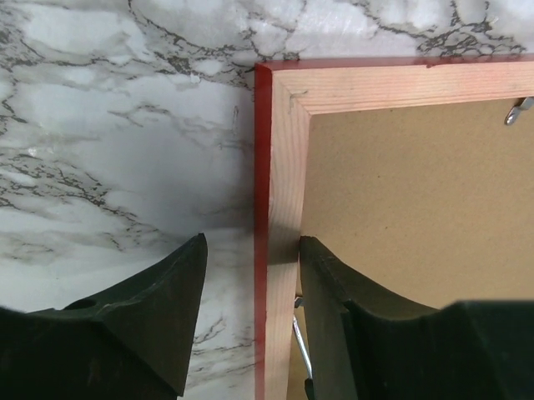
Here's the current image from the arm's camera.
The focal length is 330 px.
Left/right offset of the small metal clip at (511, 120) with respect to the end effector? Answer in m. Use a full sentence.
The side offset from the fingertips to the small metal clip at (511, 120) works out to 0.130 meters right.
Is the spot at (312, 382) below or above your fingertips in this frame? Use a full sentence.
The spot at (312, 382) appears below the fingertips in the frame.
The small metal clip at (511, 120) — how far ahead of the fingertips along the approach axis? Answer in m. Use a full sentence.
Ignoring sideways offset, the small metal clip at (511, 120) is ahead of the fingertips along the gripper's pointing direction by 0.057 meters.
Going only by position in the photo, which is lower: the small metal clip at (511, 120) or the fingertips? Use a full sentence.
The fingertips are lower in the photo.
